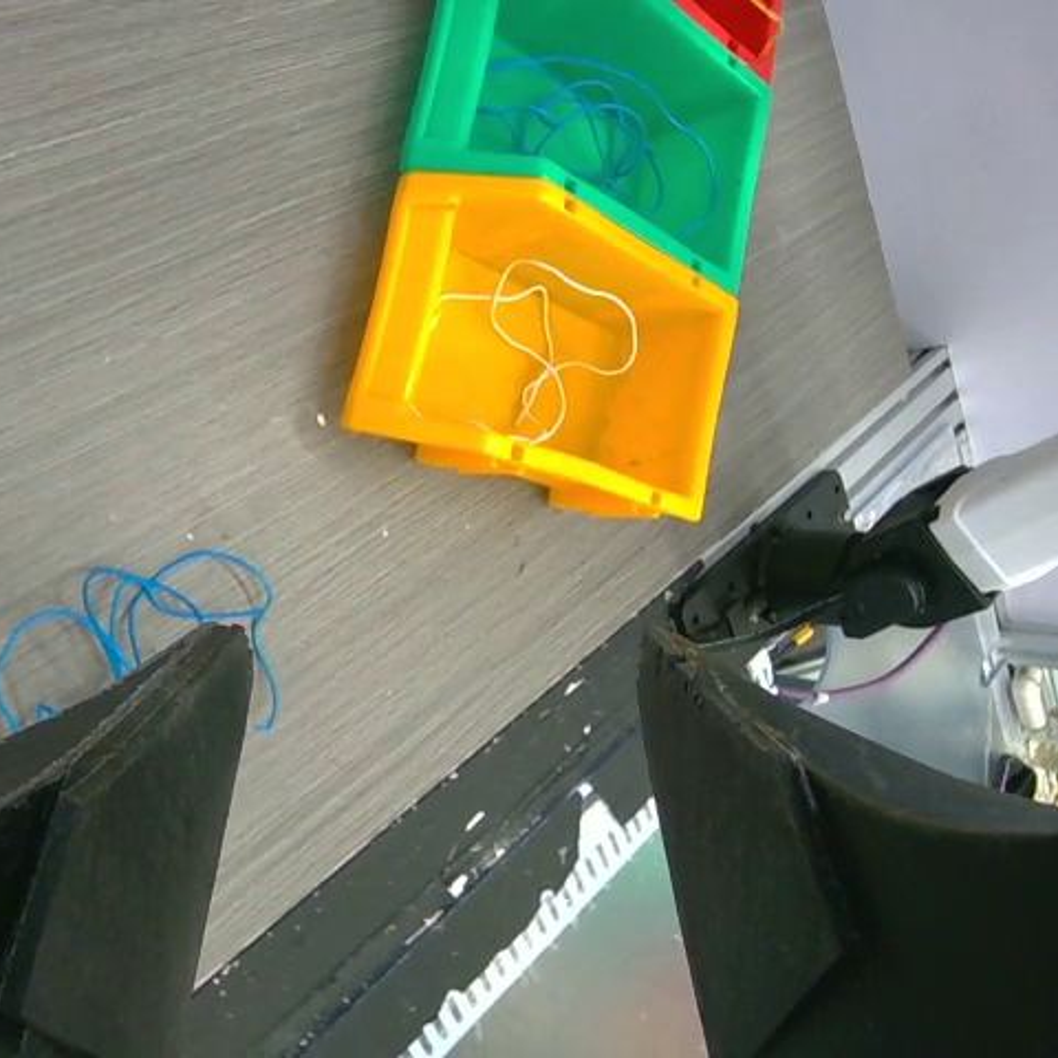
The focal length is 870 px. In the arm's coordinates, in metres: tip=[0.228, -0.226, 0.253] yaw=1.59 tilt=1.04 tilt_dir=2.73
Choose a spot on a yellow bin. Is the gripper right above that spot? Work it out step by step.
Yellow bin: pixel (598, 395)
Spot straight below the gripper: (100, 589)
Offset right in the image ~ 0.263 m
Offset up in the image ~ 0.104 m
Image right, in the arm's axes = (cos(yaw), sin(yaw)) = (cos(1.59), sin(1.59)) = (-0.019, 1.000)
Image up, in the arm's axes = (-sin(yaw), cos(yaw)) = (-1.000, -0.019)
Move = offset right * image right + offset up * image up = 0.263 * (-0.019, 1.000) + 0.104 * (-1.000, -0.019) = (-0.109, 0.261) m
Goal = tip + move = (0.228, -0.226) + (-0.109, 0.261) = (0.119, 0.035) m
Length of the move = sqrt((-0.109)**2 + 0.261**2) = 0.283 m
Lined up (within 0.02 m)? 0.283 >= 0.02, so no
